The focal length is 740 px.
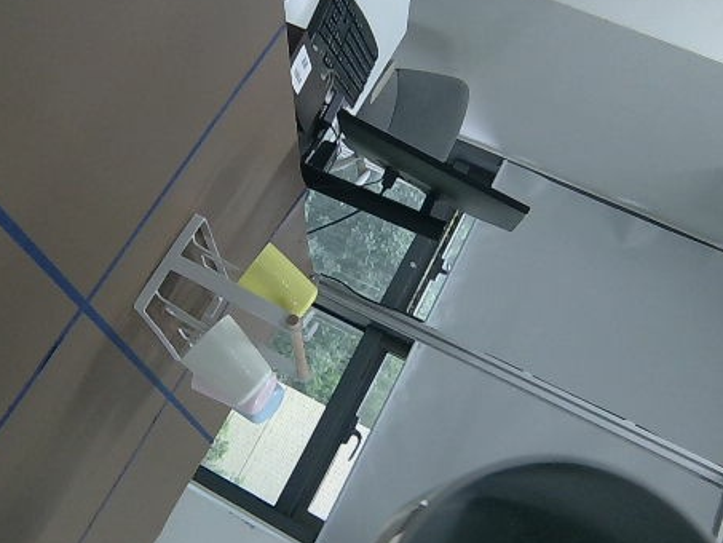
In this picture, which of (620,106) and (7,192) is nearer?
(7,192)

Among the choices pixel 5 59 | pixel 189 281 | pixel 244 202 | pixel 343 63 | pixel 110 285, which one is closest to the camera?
pixel 5 59

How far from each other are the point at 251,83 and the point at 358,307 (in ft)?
2.497

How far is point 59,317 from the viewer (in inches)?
26.43

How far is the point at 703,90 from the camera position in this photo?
235.5cm

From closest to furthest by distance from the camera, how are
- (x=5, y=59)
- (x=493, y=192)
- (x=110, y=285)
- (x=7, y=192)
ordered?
(x=5, y=59) → (x=7, y=192) → (x=110, y=285) → (x=493, y=192)

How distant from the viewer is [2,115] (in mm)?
480

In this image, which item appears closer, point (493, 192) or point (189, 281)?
point (189, 281)

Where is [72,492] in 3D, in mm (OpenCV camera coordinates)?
(-349, 267, 891)

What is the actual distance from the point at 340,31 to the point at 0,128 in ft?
3.045

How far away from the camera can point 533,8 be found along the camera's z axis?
2.377 metres

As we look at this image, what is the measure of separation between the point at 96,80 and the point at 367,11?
100.9 centimetres

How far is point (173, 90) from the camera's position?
2.223 ft

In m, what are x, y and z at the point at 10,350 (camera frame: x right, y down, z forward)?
(-0.298, 0.067, 0.619)

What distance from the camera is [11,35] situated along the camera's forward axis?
454mm

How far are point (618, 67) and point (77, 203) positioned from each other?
2.199m

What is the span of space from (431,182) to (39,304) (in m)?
0.734

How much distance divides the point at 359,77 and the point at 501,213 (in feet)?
1.806

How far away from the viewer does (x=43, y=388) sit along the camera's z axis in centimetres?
70.4

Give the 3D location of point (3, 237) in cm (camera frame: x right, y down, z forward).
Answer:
(-26.8, -2.5, 54.1)

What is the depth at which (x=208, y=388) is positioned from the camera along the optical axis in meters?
0.862

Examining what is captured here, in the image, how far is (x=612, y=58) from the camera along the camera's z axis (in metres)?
2.410

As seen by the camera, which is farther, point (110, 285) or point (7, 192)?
point (110, 285)
